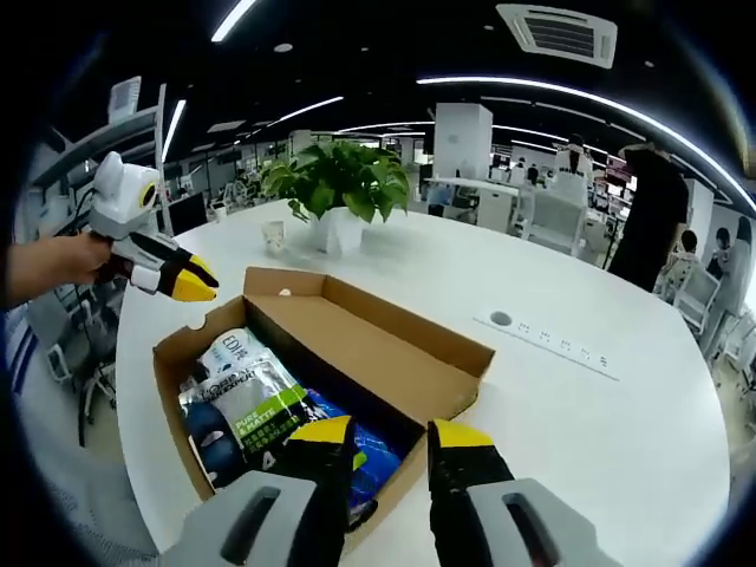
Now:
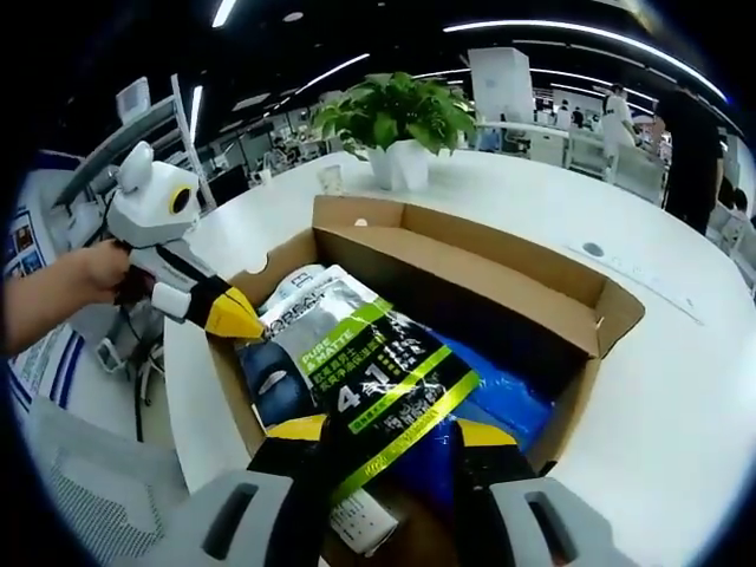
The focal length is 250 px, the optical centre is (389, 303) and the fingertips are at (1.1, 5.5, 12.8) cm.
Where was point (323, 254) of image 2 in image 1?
[250, 319]
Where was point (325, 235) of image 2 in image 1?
[252, 305]
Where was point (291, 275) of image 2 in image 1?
[222, 336]
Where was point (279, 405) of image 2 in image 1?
[218, 458]
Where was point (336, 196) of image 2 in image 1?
[265, 267]
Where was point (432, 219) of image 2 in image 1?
[347, 292]
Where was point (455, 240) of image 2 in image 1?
[364, 314]
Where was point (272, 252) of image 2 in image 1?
[209, 314]
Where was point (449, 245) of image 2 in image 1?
[359, 318]
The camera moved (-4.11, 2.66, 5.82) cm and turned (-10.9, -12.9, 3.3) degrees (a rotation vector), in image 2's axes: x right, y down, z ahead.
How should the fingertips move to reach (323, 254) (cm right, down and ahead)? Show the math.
Match in image 1: (250, 319)
Lens distortion: too large to triangulate
Depth: about 27.4 cm
Right of the camera: about -7.6 cm
Down from the camera: about -5.6 cm
From the fingertips = (right, down, depth) - fingertips = (-7.6, -5.6, 27.4) - (1.1, 5.5, 12.8) = (-8.7, -11.1, 14.6) cm
Is that point where the fingertips would close? no
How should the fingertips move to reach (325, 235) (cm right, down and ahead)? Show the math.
Match in image 1: (252, 305)
Lens distortion: too large to triangulate
Depth: about 25.3 cm
Right of the camera: about -6.8 cm
Down from the camera: about -7.2 cm
From the fingertips = (right, down, depth) - fingertips = (-6.8, -7.2, 25.3) - (1.1, 5.5, 12.8) = (-7.9, -12.7, 12.5) cm
Is that point where the fingertips would close? no
